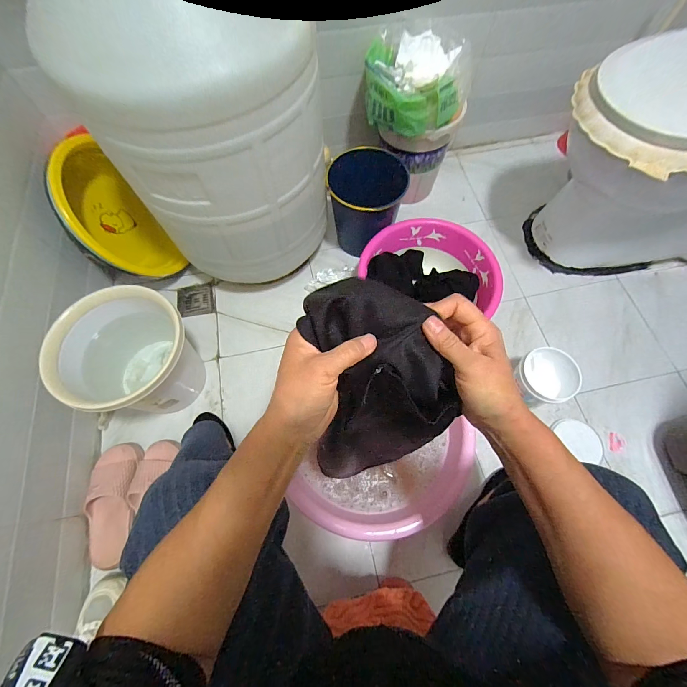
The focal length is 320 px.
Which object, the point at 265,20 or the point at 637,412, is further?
the point at 637,412

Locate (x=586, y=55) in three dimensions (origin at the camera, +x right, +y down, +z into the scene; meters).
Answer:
(0.724, -0.858, 0.958)

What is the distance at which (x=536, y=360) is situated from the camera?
79.8 cm

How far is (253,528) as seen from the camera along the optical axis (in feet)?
0.893

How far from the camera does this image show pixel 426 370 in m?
0.296

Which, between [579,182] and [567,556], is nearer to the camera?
[567,556]

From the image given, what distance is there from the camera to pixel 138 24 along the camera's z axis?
42.2 cm

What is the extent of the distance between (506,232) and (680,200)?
0.397 m

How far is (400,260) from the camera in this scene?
0.919 metres

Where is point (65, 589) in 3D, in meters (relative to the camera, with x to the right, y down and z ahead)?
(-0.523, 0.462, 0.606)

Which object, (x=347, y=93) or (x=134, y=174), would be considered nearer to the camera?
(x=134, y=174)

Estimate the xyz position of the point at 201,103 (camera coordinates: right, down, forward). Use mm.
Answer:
(-207, -350, 470)

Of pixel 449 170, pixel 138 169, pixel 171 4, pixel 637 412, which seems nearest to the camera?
pixel 171 4

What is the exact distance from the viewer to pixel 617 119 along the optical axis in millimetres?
615

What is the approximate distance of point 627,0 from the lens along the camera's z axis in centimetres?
85.7

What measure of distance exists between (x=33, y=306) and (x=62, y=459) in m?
0.320

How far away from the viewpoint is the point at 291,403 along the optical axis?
10.05 inches

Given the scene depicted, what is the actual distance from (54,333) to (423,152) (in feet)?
3.150

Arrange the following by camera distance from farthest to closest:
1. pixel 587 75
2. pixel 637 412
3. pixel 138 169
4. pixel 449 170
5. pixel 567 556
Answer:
pixel 449 170, pixel 637 412, pixel 587 75, pixel 138 169, pixel 567 556

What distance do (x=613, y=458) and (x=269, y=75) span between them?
104.8cm

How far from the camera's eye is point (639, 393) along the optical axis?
0.831 m

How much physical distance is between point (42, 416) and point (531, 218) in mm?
1371

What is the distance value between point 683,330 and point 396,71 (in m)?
1.034
